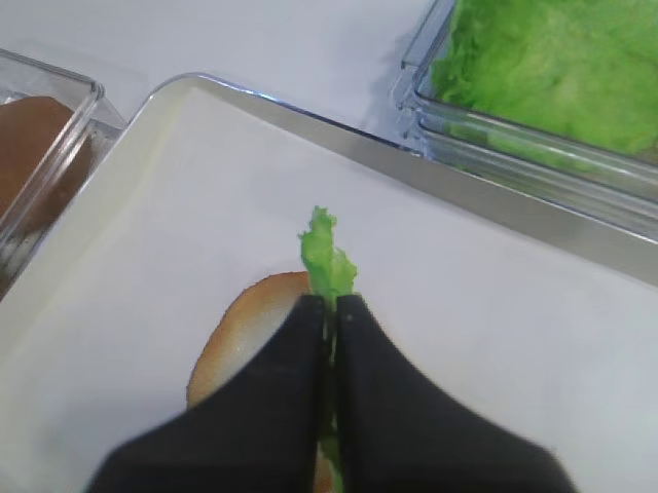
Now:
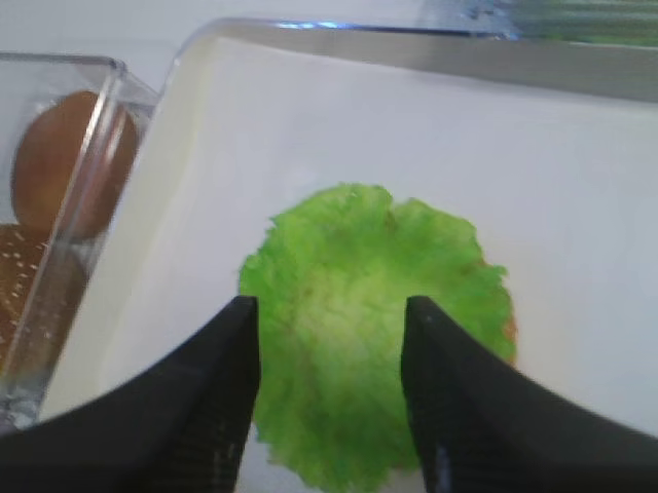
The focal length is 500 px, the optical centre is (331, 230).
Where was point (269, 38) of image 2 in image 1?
[238, 102]
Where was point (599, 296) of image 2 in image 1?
[457, 365]
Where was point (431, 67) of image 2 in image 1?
[366, 161]
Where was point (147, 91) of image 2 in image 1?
[116, 118]
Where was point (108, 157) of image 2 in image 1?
[63, 167]
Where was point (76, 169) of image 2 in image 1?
[33, 172]
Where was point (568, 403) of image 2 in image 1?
on the gripper
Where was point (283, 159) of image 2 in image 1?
[228, 205]
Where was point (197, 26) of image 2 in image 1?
[172, 70]
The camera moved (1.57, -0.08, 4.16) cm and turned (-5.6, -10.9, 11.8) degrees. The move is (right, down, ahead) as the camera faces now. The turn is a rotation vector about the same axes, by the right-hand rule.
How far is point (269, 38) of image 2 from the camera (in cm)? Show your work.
Match in image 1: (238, 102)
Lens distortion: small
Without the rotation = (238, 102) rotated by (5.6, 10.9, -11.8) degrees = (303, 65)
Shift in x = 303 - 269 = 34 px
Pixels from centre = 303 - 331 = -28 px
Depth = (focal length * move right - pixels from centre * move ahead) / shift = (500 * 1.57 - (-28) * 4.16) / 34 = (785 - (-116.48)) / 34 = 901.48 / 34 = 26.5 cm
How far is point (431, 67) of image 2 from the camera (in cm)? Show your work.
Match in image 1: (366, 161)
Lens distortion: small
Without the rotation = (366, 161) rotated by (5.6, 10.9, -11.8) degrees = (444, 92)
Shift in y = 92 - 67 = 25 px
Pixels from centre = 92 - 230 = -138 px
Depth = (focal length * move down - pixels from centre * move ahead) / shift = (500 * (-0.08) - (-138) * 4.16) / 25 = (-40 - (-574.08)) / 25 = 534.08 / 25 = 21.4 cm
